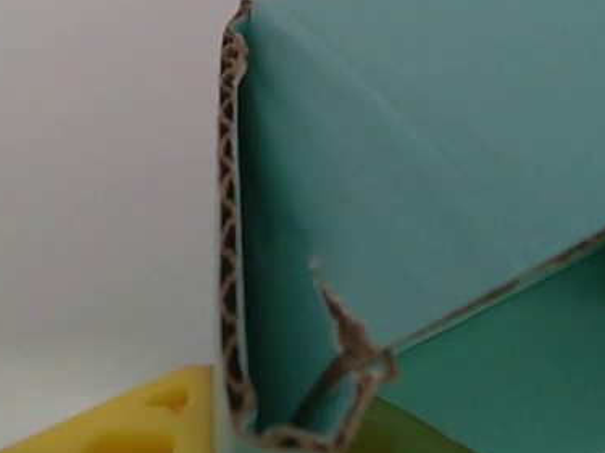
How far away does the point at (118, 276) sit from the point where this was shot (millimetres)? 175mm
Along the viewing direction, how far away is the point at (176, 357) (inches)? 7.0in
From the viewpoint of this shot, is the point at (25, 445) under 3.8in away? Yes
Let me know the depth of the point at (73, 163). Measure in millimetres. 176mm
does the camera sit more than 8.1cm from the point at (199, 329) Yes
